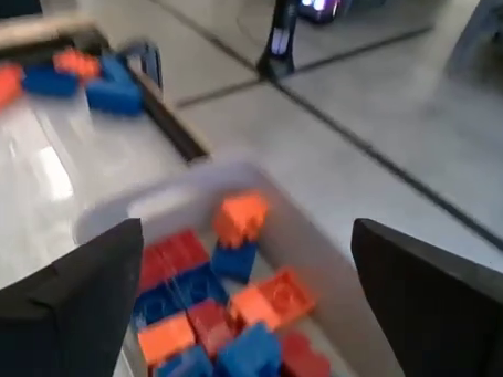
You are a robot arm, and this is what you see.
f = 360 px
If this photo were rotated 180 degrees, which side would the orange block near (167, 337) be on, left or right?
right
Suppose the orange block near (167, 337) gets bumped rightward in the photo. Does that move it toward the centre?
yes
